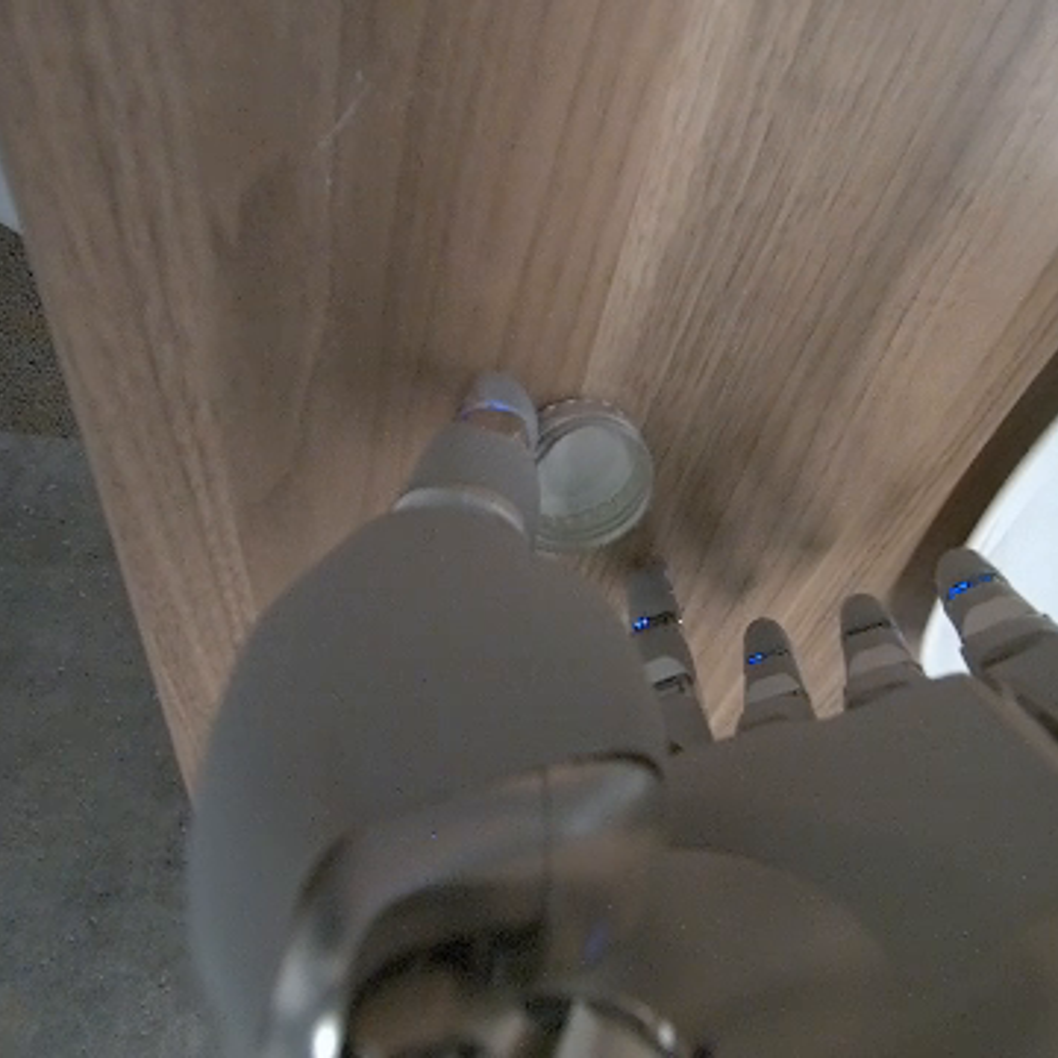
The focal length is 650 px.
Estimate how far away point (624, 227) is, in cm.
13.4
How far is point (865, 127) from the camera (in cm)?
13.1
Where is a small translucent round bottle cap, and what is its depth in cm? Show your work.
Pixel: (595, 456)
Opposite edges: (595, 401), (595, 548)
Size in pixels = 548 - 401 = 147 px
Actual size ≈ 3.6 cm
Depth = focal length · actual size / size in pixels = 650 · 3.6 / 147 = 15.9 cm
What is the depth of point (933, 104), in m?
0.131
